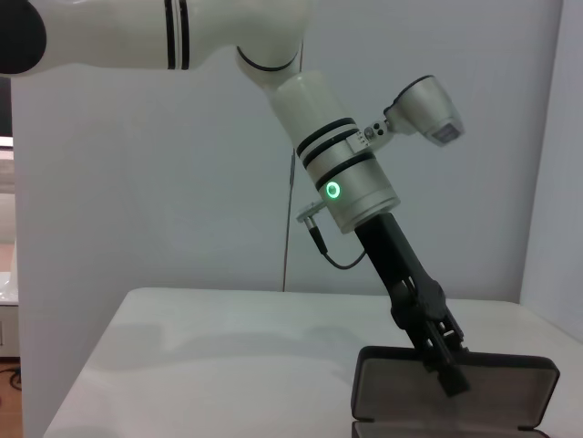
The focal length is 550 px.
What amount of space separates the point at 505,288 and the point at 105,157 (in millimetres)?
626

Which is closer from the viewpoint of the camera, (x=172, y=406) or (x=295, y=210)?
(x=172, y=406)

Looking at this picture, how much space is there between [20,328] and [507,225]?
737 millimetres

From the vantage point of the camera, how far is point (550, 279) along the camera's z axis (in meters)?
0.784

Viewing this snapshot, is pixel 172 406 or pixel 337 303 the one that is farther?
pixel 337 303

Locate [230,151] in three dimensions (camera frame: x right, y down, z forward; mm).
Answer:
(-95, -96, 772)

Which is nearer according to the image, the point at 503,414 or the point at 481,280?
the point at 503,414

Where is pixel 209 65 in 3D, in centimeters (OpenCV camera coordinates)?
(-11.9, -20.8, 74.2)

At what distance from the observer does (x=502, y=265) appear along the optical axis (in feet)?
2.811

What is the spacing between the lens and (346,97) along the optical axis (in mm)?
774

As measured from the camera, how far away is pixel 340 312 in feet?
2.452

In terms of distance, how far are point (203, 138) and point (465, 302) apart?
44.8 centimetres

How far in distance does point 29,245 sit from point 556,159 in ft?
2.453

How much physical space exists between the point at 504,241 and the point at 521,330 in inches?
6.44

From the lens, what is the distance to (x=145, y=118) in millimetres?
750

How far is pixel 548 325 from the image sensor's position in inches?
29.98

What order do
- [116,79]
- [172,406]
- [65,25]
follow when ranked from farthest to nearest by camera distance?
[116,79]
[172,406]
[65,25]

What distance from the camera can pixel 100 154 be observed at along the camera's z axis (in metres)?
0.755

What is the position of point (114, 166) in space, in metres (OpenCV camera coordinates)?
(-0.251, -0.074, 0.761)

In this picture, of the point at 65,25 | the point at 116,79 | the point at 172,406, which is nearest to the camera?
the point at 65,25

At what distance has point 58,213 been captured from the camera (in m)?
0.769

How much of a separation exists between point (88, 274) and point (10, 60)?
0.479 meters

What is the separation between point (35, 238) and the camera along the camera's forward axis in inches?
30.48
